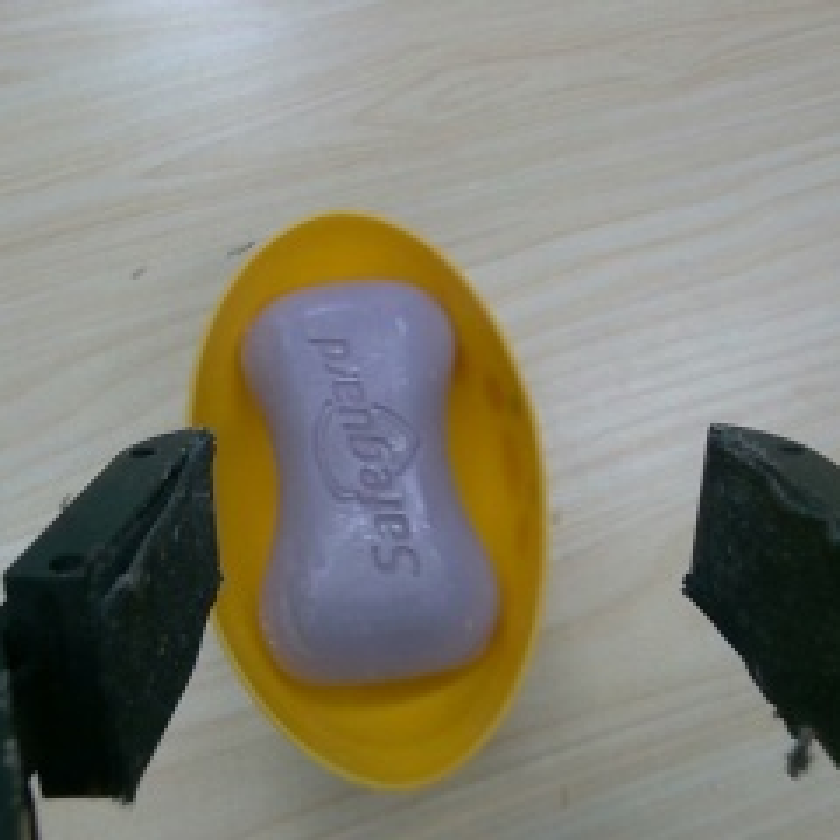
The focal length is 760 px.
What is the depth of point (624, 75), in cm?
27.8
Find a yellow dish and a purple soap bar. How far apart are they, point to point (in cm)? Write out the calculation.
Yellow dish: pixel (390, 733), depth: about 16.5 cm
Purple soap bar: pixel (379, 586), depth: about 16.1 cm
Difference across the image: about 3.3 cm
Depth difference = 16.5 - 16.1 = 0.4 cm
Distance = sqrt(difference across the image^2 + depth difference^2) = sqrt(3.3^2 + 0.4^2) = 3.3 cm
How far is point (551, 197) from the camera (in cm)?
25.8
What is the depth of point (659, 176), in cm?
26.3
